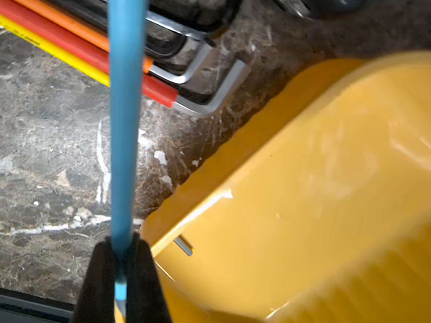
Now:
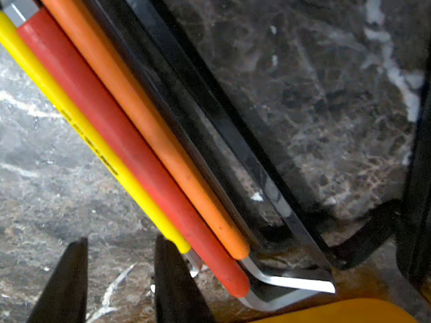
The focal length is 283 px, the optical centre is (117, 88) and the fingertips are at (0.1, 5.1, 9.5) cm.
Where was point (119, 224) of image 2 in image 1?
[71, 90]
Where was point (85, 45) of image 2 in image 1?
out of view
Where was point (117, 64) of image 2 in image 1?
out of view
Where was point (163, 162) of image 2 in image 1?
[54, 21]
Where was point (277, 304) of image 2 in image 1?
[216, 102]
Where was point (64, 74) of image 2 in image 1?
out of view
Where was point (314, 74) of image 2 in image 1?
out of view
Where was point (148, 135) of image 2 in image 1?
[38, 9]
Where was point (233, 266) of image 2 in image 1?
[149, 79]
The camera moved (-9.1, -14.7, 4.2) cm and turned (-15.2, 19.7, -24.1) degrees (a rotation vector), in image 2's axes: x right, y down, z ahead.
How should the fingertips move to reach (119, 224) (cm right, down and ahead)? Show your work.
In image 1: (71, 90)
Lens distortion: small
With the camera's turn undone = (71, 90) rotated by (15.2, -19.7, 24.1) degrees = (-20, -36)
Shift in y = -36 − 224 = -260 px
Pixels from centre = -36 − 88 = -124 px
Depth = (focal length × move down − pixels from centre × move ahead) ÷ shift = (283 × (-14.7) − (-124) × 4.2) ÷ (-260) = (-4160.1 − (-520.8)) ÷ (-260) = -3639.3 ÷ (-260) = 14.0 cm
Right of the camera ≈ 0.1 cm
Down from the camera ≈ 6.3 cm
From the fingertips = (right, down, depth) − fingertips = (0.1, 6.3, 14.0) − (0.1, 5.1, 9.5) = (0.0, 1.2, 4.5) cm
Is that point where the fingertips would close? no
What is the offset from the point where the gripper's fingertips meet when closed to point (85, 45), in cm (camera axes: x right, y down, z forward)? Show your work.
In image 1: out of view, so can't triangulate
Depth by eye ≈ 9.5 cm
Right of the camera = (x − centre x) × depth ÷ focal length = (85 − 117) × 9.5 ÷ 283 = -1.1 cm
Down from the camera = (y − centre y) × depth ÷ focal length = (45 − 88) × 9.5 ÷ 283 = -1.4 cm
From the fingertips = (right, down, depth) − fingertips = (-1.1, -1.4, 9.5) − (0.1, 5.1, 9.5) = (-1.2, -6.5, 0.0) cm
Is that point where the fingertips would close? no
